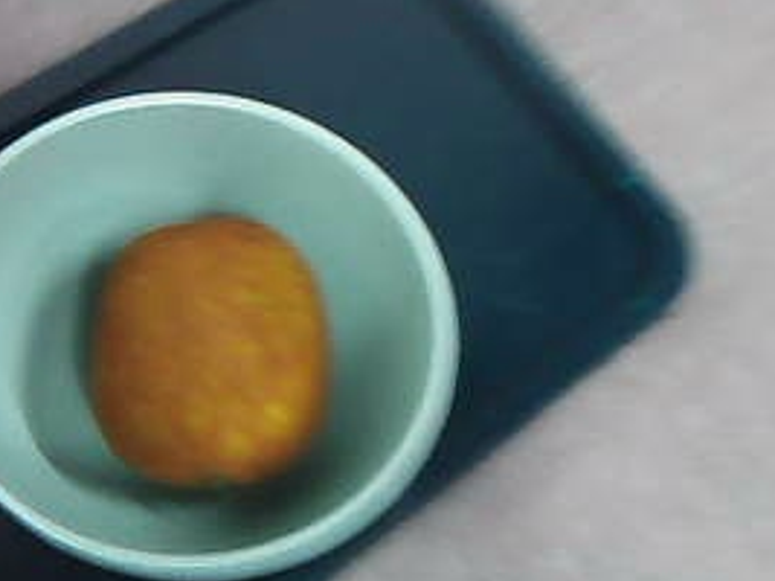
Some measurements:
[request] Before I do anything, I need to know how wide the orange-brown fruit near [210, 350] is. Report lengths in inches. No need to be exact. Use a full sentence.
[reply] The orange-brown fruit near [210, 350] measures 2 in across.
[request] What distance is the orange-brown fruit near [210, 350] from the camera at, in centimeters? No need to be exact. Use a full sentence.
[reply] The orange-brown fruit near [210, 350] is at a depth of 32 cm.
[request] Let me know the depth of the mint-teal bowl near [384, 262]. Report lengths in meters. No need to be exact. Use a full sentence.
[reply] From the lens, the mint-teal bowl near [384, 262] is about 0.34 m away.
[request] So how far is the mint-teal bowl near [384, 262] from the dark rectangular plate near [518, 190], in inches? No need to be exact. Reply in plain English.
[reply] Straight-line distance, the mint-teal bowl near [384, 262] to the dark rectangular plate near [518, 190]: 3 in.
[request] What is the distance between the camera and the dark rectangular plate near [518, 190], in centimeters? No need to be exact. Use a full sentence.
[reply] From the lens, the dark rectangular plate near [518, 190] is about 41 cm away.
